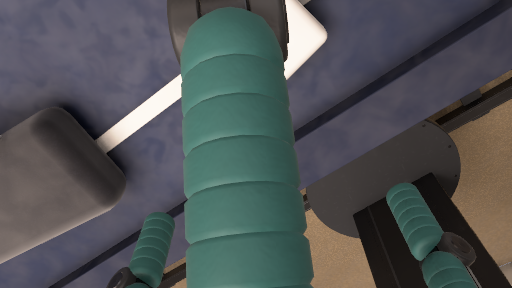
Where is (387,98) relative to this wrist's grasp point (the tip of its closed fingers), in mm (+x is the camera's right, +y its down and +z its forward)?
(129, -49, 213)

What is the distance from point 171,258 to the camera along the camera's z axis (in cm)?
50.7

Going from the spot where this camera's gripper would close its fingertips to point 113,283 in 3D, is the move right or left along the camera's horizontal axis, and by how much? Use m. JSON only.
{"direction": "left", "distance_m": 0.068}

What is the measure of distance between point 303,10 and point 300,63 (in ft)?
0.160

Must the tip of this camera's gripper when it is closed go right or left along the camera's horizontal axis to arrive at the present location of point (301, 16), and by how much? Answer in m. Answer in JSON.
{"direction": "right", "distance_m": 0.035}

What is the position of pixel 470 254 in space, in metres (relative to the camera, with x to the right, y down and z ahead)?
(0.086, 0.044, 0.151)

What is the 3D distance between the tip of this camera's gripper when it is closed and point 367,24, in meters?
0.256

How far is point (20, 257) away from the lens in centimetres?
54.1

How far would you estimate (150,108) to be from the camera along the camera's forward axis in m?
0.418

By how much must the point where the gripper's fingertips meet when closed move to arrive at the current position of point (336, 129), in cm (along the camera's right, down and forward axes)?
(8.0, -1.8, 23.1)

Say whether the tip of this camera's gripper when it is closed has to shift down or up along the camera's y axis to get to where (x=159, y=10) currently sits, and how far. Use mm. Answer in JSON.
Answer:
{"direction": "up", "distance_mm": 133}

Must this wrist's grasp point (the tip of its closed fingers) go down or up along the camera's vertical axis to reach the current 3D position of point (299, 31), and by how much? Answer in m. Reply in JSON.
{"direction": "up", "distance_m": 0.107}

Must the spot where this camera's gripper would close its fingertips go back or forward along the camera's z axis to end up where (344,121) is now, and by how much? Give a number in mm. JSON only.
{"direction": "forward", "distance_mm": 226}

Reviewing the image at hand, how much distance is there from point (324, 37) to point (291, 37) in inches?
1.22

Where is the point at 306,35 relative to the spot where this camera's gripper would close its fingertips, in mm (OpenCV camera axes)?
(41, -103, 175)

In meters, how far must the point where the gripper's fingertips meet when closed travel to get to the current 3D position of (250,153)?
0.130

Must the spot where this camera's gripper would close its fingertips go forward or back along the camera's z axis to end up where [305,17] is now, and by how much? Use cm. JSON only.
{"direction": "forward", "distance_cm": 16.8}

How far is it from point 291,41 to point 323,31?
31 mm

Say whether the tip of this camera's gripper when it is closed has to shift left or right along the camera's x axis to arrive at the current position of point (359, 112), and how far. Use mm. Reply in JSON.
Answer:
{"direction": "right", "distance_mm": 102}

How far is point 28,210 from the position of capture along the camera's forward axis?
1.377ft
